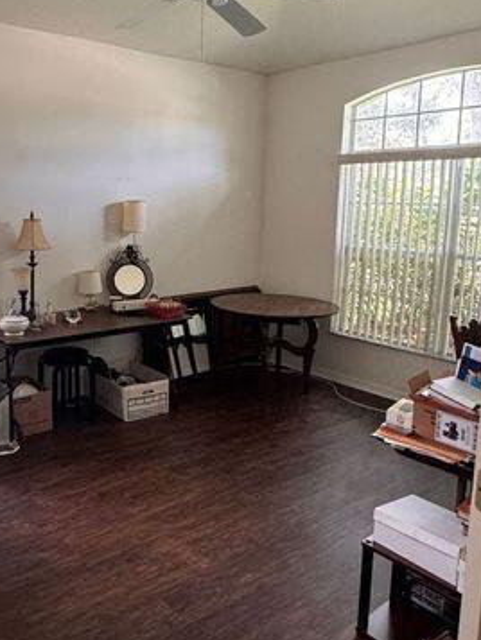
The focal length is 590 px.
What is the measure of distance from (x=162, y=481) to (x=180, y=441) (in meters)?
0.57

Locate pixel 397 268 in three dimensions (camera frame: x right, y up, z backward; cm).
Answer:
(119, 44, -501)

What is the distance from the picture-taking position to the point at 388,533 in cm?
230

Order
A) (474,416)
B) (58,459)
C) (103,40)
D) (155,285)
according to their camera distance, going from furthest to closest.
(155,285) > (103,40) > (58,459) > (474,416)

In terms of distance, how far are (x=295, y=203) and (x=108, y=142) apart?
1912 millimetres

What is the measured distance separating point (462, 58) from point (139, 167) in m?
2.50

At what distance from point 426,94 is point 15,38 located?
3096mm

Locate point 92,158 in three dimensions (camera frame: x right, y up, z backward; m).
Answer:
(-1.18, 1.28, -4.45)

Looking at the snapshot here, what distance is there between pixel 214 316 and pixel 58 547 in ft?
9.80

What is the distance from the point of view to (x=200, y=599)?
249 centimetres

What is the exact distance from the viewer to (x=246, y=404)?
4.79m

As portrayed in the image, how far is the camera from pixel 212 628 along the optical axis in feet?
7.70

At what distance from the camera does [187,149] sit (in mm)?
5123

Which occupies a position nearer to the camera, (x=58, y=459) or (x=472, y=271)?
(x=58, y=459)

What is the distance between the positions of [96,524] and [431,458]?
1672 millimetres

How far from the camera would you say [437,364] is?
4.85 m

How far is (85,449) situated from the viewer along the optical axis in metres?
3.77

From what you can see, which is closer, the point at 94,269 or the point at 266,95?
the point at 94,269

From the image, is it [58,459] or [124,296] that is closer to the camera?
[58,459]

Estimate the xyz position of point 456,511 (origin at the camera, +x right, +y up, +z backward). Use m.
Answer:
(0.70, -0.63, -2.22)

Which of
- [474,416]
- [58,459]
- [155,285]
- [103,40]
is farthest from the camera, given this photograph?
[155,285]

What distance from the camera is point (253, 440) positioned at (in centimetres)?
411

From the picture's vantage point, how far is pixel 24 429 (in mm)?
3840
